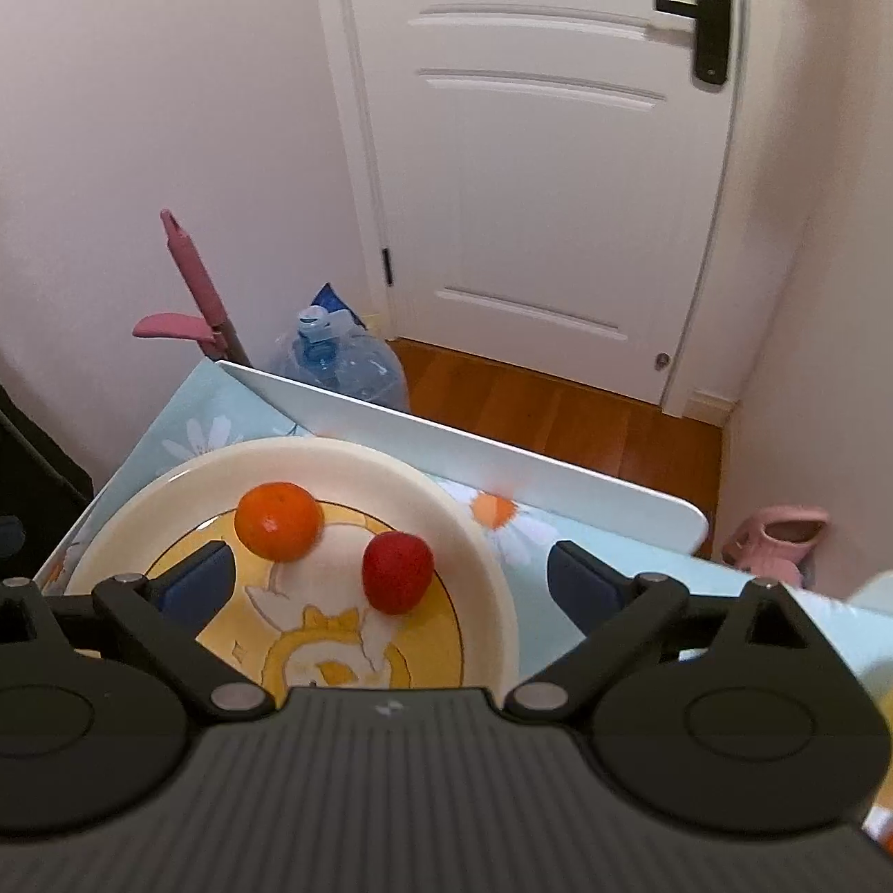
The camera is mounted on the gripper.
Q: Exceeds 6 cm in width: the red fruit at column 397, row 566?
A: no
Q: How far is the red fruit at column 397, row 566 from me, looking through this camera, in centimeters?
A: around 20.5 cm
